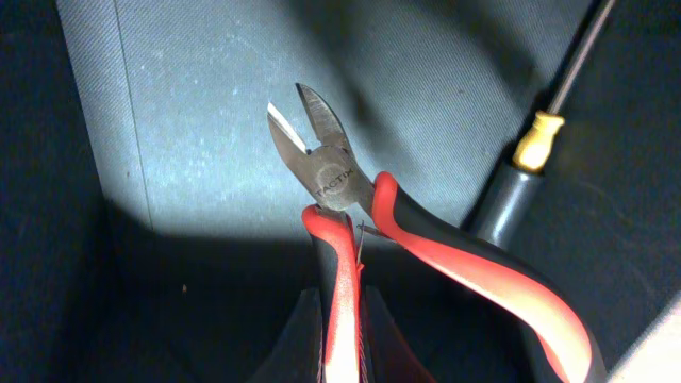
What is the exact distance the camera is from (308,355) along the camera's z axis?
0.06 metres

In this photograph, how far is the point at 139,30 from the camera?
12.0 centimetres

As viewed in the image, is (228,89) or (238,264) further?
(238,264)

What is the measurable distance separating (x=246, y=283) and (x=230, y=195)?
53mm

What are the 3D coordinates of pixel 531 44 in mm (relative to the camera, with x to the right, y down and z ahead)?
(76, -57, 135)

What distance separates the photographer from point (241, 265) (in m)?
0.17

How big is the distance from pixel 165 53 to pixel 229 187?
0.06 metres

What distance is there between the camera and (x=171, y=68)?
127 millimetres

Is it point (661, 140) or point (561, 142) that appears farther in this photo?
point (561, 142)

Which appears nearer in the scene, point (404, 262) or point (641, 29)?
point (641, 29)

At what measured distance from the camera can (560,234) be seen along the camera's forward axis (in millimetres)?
140

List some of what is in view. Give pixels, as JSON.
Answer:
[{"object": "pliers", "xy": [331, 178]}]

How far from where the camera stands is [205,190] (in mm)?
153

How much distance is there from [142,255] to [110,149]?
0.183ft

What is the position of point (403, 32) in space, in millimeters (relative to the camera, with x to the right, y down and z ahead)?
(25, -59, 128)

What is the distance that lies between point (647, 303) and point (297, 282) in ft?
0.46

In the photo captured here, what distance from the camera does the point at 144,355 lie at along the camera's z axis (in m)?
0.15

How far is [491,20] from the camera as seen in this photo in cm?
12.9
